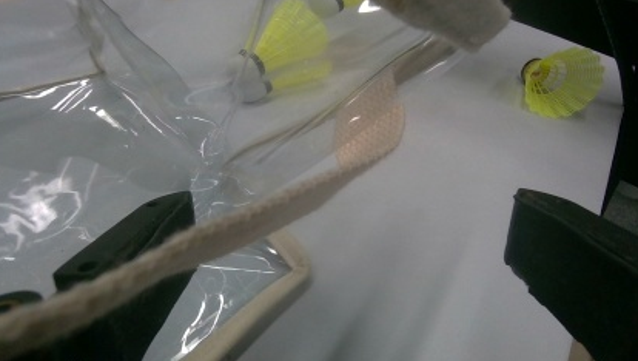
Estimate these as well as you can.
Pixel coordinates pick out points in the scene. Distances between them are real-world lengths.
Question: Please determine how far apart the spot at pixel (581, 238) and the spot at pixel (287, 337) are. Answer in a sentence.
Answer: I'd say 12.2 cm.

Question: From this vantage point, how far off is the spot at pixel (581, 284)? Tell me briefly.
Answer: Maybe 7.0 cm.

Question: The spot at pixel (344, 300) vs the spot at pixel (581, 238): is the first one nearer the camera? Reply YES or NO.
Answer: NO

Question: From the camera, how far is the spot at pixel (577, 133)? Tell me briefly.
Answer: Roughly 31.4 cm.

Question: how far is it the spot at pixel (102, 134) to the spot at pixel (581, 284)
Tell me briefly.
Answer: About 25.2 cm, straight-line.

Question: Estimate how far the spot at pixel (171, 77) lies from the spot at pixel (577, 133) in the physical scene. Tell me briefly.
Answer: Roughly 36.8 cm.

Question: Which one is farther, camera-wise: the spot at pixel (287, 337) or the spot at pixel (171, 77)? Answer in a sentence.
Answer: That would be the spot at pixel (171, 77).

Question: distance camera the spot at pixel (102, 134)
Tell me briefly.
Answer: Roughly 21.8 cm from the viewpoint.

